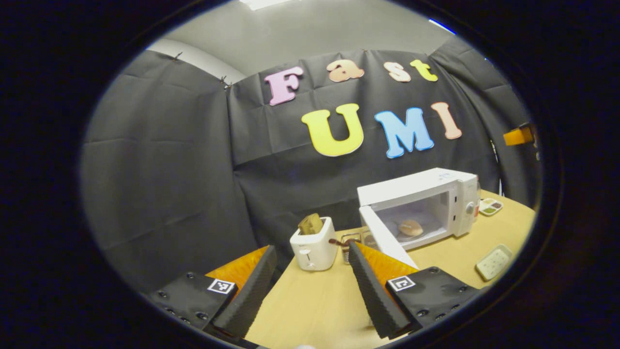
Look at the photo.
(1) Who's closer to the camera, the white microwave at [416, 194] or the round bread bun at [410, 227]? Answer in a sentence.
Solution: Looking at the white microwave at [416, 194] and the round bread bun at [410, 227], the camera sits closer to the white microwave.
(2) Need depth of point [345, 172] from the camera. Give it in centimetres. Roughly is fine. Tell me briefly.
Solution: The z-distance from the camera to point [345, 172] is 83 cm.
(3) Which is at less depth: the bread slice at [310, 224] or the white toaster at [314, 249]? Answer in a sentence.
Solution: Looking at the bread slice at [310, 224] and the white toaster at [314, 249], what sits nearer the lens is the white toaster.
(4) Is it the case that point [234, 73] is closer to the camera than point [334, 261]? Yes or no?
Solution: No
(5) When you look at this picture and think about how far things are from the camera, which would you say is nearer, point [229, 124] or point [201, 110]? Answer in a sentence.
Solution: Of point [229, 124] and point [201, 110], nearest the camera position is point [201, 110].
